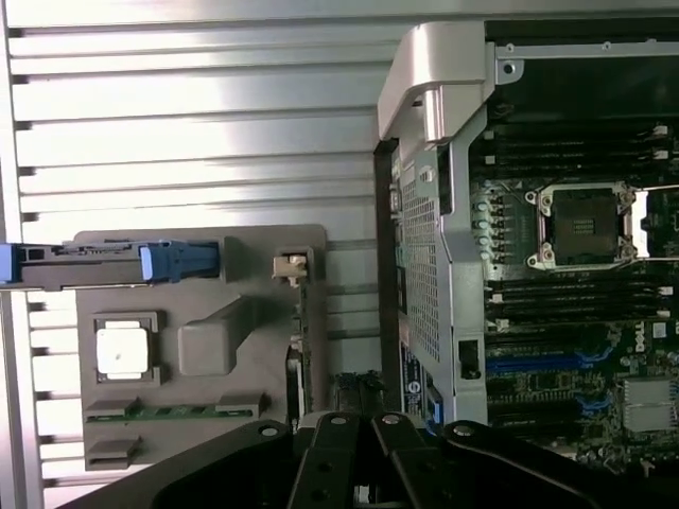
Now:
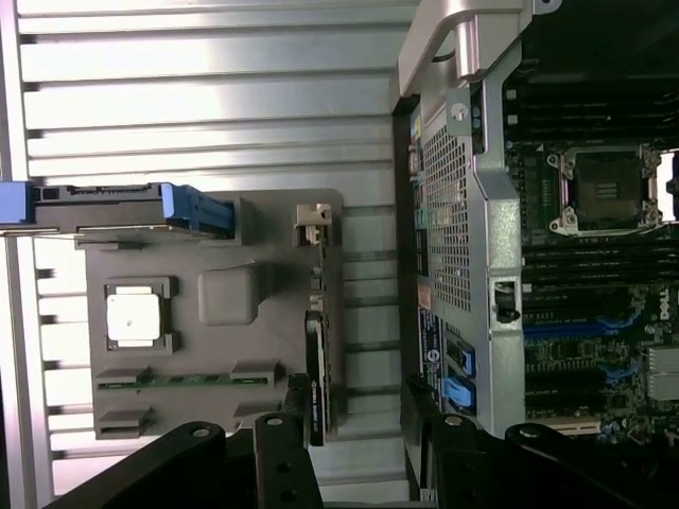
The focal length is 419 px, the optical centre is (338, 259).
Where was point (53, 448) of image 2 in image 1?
[44, 476]
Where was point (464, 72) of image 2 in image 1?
[430, 137]
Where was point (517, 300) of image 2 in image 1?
[480, 358]
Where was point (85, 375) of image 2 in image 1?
[75, 405]
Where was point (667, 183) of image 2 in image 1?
[642, 220]
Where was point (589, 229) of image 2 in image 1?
[566, 264]
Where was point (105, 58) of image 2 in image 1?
[95, 97]
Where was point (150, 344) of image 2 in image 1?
[138, 376]
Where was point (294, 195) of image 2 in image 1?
[279, 231]
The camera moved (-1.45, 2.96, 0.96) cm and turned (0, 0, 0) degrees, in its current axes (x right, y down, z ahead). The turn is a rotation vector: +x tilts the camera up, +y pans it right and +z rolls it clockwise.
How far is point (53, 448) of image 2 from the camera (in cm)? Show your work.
In image 1: (44, 476)
Lens distortion: small
Without the rotation = (44, 476) rotated by (0, 0, 0) degrees = (44, 476)
Disparity in y = 476 - 448 = 28 px
Pixels from centre = 476 - 259 = 217 px
Depth = (focal length · move down - pixels from centre · move ahead) / disparity = (419 · 2.96 - 217 · 0.96) / 28 = (1240.24 - 208.32) / 28 = 1031.92 / 28 = 36.9 cm
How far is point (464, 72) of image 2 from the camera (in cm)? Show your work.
In image 1: (430, 137)
Lens distortion: small
Without the rotation = (430, 137) rotated by (0, 0, 0) degrees = (430, 137)
Disparity in y = 137 - 72 = 65 px
Pixels from centre = 137 - 259 = -122 px
Depth = (focal length · move down - pixels from centre · move ahead) / disparity = (419 · 2.96 - (-122) · 0.96) / 65 = (1240.24 - (-117.12)) / 65 = 1357.36 / 65 = 20.9 cm
